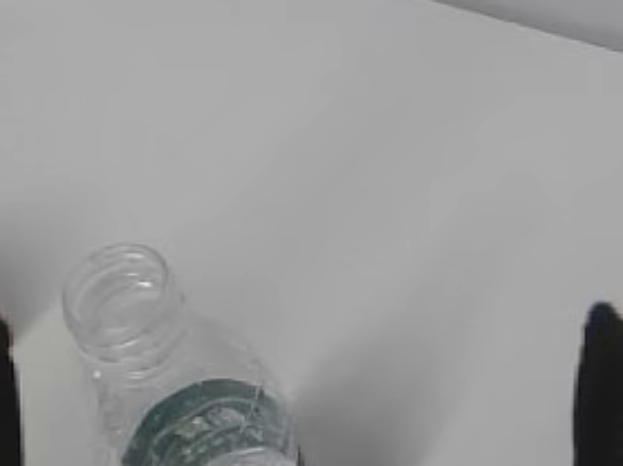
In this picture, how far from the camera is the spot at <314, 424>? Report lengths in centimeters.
44
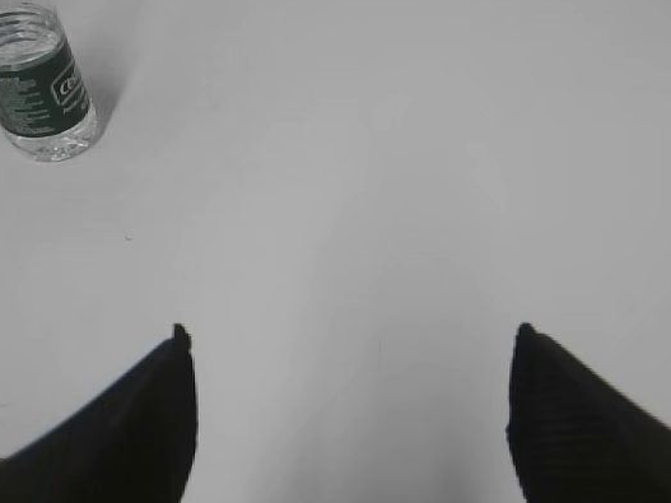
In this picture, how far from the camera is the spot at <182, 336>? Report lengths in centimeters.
36
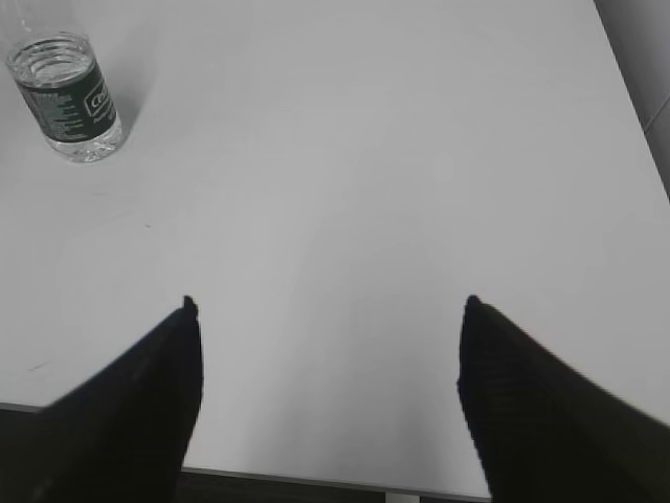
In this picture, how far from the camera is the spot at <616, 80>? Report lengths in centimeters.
53
